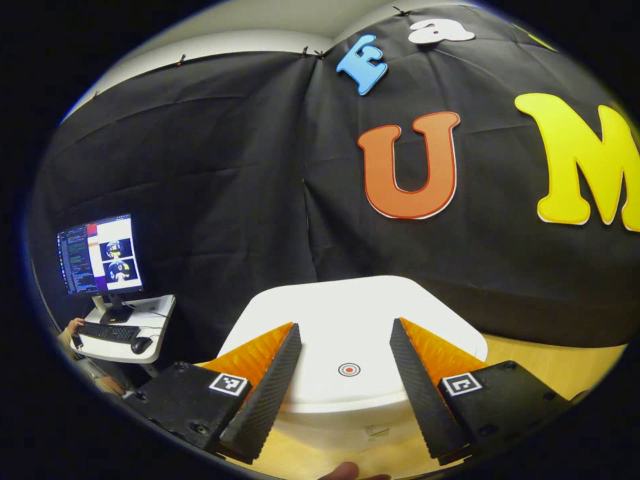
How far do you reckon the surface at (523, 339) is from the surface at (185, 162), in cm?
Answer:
124.5 centimetres
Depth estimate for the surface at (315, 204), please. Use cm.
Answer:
78.7 centimetres
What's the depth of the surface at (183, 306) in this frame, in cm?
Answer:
82.3 centimetres
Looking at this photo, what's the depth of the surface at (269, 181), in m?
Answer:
0.766 metres
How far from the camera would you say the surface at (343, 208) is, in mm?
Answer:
684 millimetres
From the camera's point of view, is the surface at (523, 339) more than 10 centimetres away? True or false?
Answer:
True
